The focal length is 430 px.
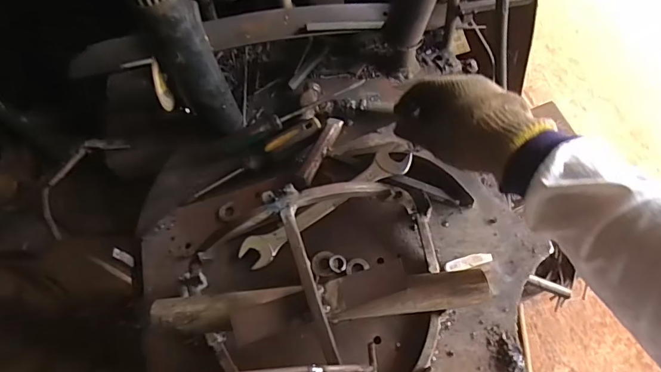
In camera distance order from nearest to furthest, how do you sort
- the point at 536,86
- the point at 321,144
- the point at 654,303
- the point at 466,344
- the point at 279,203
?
the point at 654,303, the point at 279,203, the point at 466,344, the point at 321,144, the point at 536,86

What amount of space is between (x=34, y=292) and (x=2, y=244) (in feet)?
0.52

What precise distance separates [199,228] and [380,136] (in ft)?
0.78

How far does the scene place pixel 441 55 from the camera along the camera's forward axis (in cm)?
61.1

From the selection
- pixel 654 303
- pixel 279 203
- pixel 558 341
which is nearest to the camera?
pixel 654 303

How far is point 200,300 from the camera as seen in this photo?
379 millimetres

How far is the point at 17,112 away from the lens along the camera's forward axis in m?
1.12

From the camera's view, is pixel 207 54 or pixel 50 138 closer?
pixel 207 54

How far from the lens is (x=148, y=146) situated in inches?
23.69

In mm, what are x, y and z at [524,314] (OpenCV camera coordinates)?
(523, 347, 1174)

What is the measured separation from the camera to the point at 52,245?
124.6cm

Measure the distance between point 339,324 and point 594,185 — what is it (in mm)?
260

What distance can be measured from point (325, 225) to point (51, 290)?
1.13 meters

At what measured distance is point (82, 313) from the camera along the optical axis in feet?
4.11

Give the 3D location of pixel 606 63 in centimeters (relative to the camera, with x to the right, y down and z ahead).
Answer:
(132.3, -58.8, 208.5)

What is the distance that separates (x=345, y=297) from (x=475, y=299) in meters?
0.12

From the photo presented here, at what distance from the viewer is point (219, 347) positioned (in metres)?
0.43

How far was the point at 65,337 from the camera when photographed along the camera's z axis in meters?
1.23

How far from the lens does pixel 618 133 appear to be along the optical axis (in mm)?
1420

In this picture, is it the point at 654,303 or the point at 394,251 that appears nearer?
the point at 654,303

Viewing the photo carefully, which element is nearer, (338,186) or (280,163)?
(338,186)

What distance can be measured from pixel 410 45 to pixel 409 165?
169 millimetres

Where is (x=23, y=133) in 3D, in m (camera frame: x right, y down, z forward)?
(-0.825, -0.142, 1.169)
